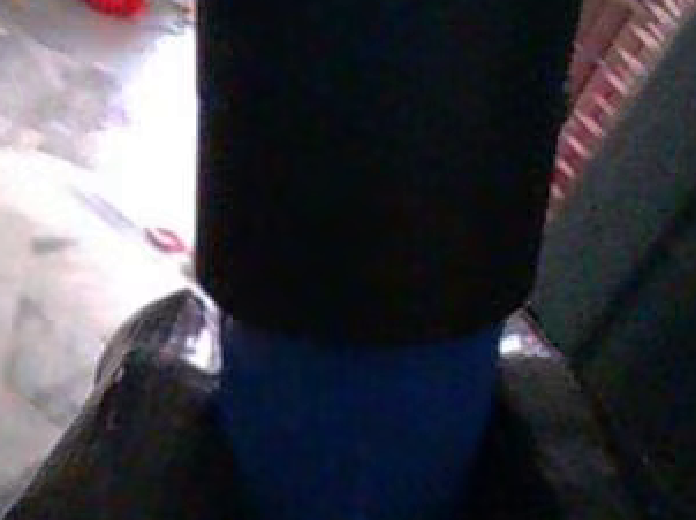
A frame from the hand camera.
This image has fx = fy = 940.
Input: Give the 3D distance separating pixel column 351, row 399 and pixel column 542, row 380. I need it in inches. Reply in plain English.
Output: The Euclidean distance from pixel column 351, row 399 to pixel column 542, row 380 measures 0.7 inches.
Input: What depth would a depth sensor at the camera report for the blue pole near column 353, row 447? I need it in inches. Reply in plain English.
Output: The range from the camera to the blue pole near column 353, row 447 is 2.5 inches.
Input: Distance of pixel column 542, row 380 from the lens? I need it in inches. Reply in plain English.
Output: In this image, the depth of pixel column 542, row 380 is roughly 2.9 inches.
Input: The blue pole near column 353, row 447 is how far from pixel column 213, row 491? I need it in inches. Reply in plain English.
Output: Going straight from pixel column 213, row 491 to the blue pole near column 353, row 447 covers 0.4 inches.
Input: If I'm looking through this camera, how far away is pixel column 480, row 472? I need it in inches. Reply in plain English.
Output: The distance from the camera to pixel column 480, row 472 is 2.8 inches.
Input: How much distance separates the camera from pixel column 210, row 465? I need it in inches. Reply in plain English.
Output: Pixel column 210, row 465 lies at roughly 2.5 inches from the camera.
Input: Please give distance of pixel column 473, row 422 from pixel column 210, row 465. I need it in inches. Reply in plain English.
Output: The real-world distance between pixel column 473, row 422 and pixel column 210, row 465 is approximately 0.7 inches.
